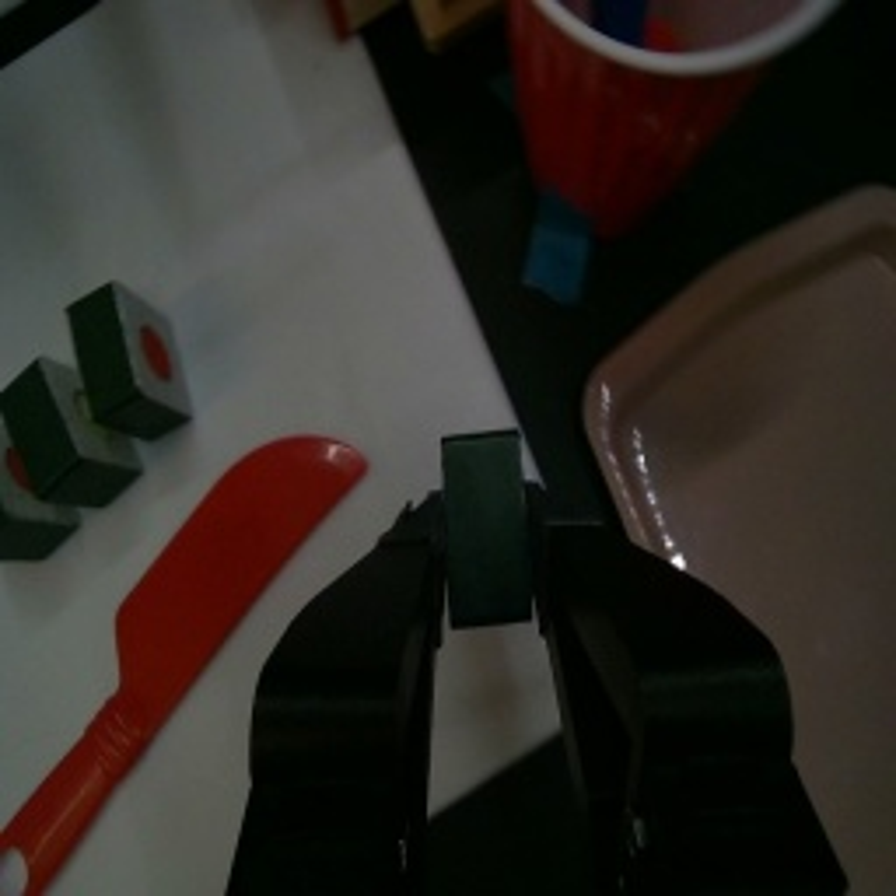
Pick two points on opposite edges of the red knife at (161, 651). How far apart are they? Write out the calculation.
True span ≈ 3.9 cm
Edge pixels: (116, 617), (194, 676)
Span in pixels = √((194 - 116)² + (676 - 617)²) = 98 px
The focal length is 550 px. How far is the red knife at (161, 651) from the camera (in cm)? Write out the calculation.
Distance = focal length · true span / span in pixels = 550 · 3.9 / 98 = 21.9 cm
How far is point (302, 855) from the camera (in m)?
0.065
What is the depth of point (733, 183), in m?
0.227
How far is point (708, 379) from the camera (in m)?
0.220
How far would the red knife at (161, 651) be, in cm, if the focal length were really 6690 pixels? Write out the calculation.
Distance = focal length · true span / span in pixels = 6690 · 3.9 / 98 = 266.2 cm
